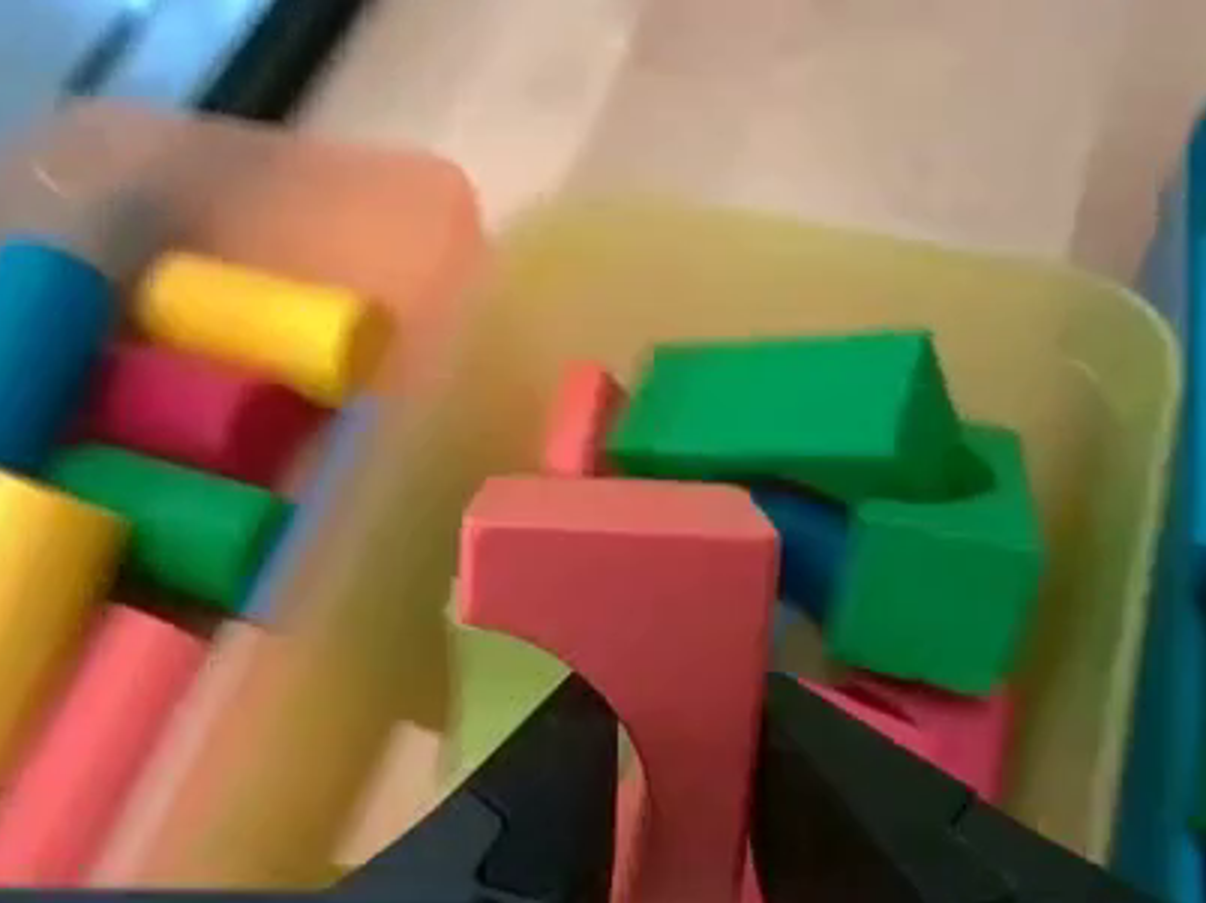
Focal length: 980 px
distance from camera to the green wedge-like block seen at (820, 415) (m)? Close to 0.176 m.
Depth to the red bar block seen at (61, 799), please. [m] 0.192 m, roughly.
